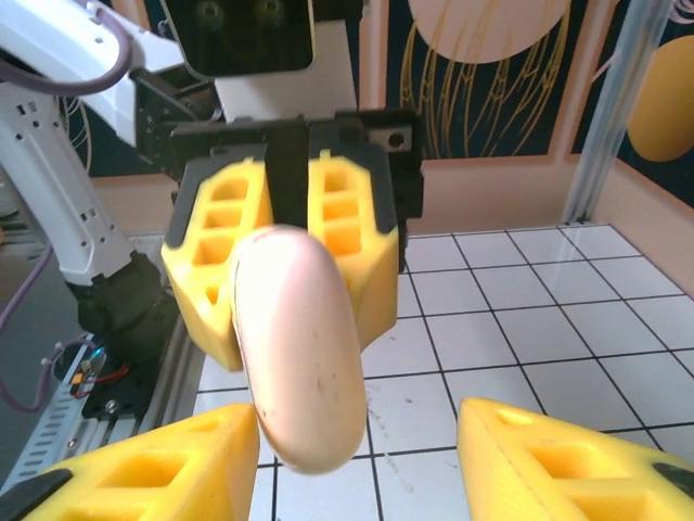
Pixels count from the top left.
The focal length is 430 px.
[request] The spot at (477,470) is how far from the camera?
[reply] The spot at (477,470) is at a depth of 3 in.
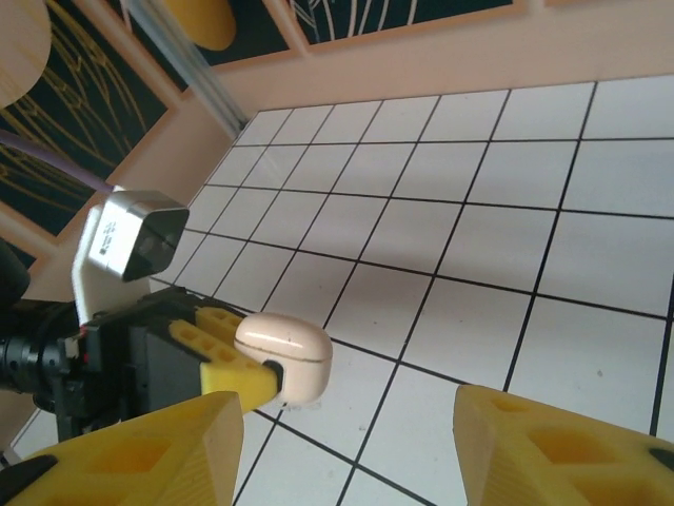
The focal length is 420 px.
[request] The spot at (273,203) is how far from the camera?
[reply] The spot at (273,203) is at a depth of 25 in.
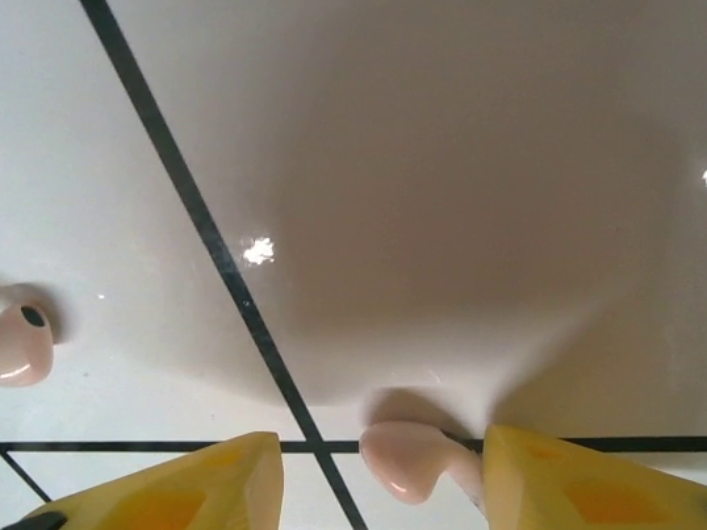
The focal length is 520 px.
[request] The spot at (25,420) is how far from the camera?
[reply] The spot at (25,420) is at a depth of 5 in.
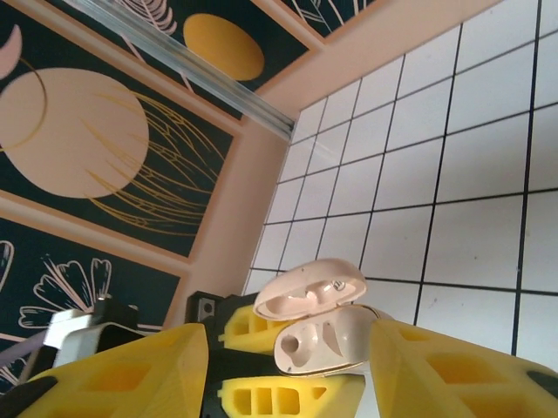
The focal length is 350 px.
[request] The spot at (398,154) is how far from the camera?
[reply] The spot at (398,154) is at a depth of 20 in.
